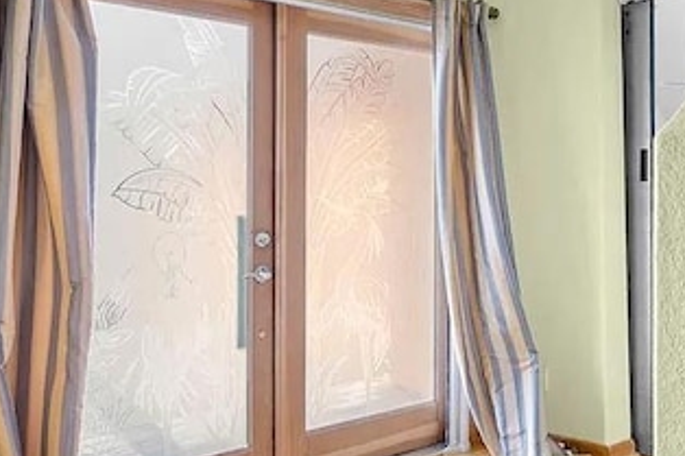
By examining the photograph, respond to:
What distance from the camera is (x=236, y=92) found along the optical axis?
3.04m

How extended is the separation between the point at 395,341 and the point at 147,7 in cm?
177

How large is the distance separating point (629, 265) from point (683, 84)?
1.95 meters

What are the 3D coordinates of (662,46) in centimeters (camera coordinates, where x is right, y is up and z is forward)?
(191, 108, 416)

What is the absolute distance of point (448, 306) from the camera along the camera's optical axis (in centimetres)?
345

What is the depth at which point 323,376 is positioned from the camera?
3.30 metres

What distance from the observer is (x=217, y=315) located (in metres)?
3.04

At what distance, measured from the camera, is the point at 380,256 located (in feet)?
11.3

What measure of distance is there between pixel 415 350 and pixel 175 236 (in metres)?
1.27

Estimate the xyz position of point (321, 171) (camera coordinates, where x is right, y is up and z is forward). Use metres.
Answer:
(-0.08, 0.25, 3.25)

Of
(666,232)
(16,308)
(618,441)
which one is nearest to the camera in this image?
(666,232)

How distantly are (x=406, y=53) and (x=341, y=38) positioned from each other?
37 cm

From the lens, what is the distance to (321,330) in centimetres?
328

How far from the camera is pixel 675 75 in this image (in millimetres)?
4512

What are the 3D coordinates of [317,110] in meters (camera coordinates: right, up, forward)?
(-0.10, 0.50, 3.22)

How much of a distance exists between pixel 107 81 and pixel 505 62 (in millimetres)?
1845

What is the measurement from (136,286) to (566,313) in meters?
1.91

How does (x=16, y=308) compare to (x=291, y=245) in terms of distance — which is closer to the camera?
(x=16, y=308)

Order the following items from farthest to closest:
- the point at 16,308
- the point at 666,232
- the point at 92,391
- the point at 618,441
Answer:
the point at 618,441 → the point at 92,391 → the point at 16,308 → the point at 666,232

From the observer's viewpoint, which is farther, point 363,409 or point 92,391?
point 363,409

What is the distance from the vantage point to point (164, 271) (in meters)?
2.91

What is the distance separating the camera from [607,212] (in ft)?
10.9

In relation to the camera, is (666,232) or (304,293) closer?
(666,232)
